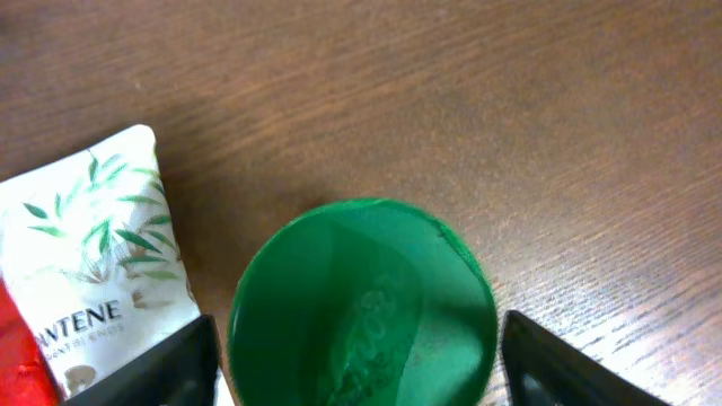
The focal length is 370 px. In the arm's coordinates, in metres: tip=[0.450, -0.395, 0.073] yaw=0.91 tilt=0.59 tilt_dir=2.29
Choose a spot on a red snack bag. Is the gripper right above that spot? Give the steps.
Red snack bag: at (26, 384)
Spot straight below the gripper: (359, 333)
Gap right in the picture ≈ -0.119 m
Gap up in the picture ≈ -0.031 m
Picture right, in the arm's axes = (cos(yaw), sin(yaw)) = (cos(0.91), sin(0.91)) = (0.614, 0.790)
Picture up, in the arm's axes = (-sin(yaw), cos(yaw)) = (-0.790, 0.614)
Move = gap right · picture right + gap up · picture up = -0.119 · (0.614, 0.790) + (-0.031) · (-0.790, 0.614) = (-0.049, -0.113) m
New position = tip + move = (0.450, -0.395) + (-0.049, -0.113) = (0.401, -0.508) m
Distance to move = √((-0.049)² + (-0.113)²) = 0.123 m
Lined up (within 0.02 m)? 0.123 ≥ 0.02, so no
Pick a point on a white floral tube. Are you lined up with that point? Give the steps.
White floral tube: at (94, 271)
Spot straight below the gripper: (359, 333)
Gap right in the picture ≈ -0.087 m
Gap up in the picture ≈ 0.013 m
Picture right, in the arm's axes = (cos(yaw), sin(yaw)) = (cos(0.91), sin(0.91)) = (0.614, 0.790)
Picture up, in the arm's axes = (-sin(yaw), cos(yaw)) = (-0.790, 0.614)
Move = gap right · picture right + gap up · picture up = -0.087 · (0.614, 0.790) + 0.013 · (-0.790, 0.614) = (-0.064, -0.061) m
New position = tip + move = (0.450, -0.395) + (-0.064, -0.061) = (0.386, -0.456) m
Distance to move = √((-0.064)² + (-0.061)²) = 0.088 m
Lined up (within 0.02 m)? 0.088 ≥ 0.02, so no
